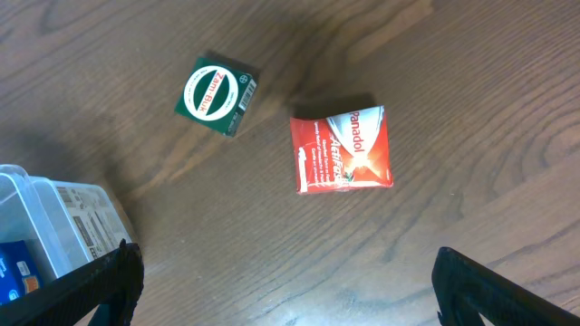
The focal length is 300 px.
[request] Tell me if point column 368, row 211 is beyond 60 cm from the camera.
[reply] no
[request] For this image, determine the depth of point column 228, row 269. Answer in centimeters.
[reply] 29.1 cm
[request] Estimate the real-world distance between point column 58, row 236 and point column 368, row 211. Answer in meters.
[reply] 0.261 m
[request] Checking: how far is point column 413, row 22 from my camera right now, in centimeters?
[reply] 29.1 cm
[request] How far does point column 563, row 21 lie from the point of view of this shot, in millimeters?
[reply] 270 mm
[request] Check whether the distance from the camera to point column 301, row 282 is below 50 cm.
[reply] yes
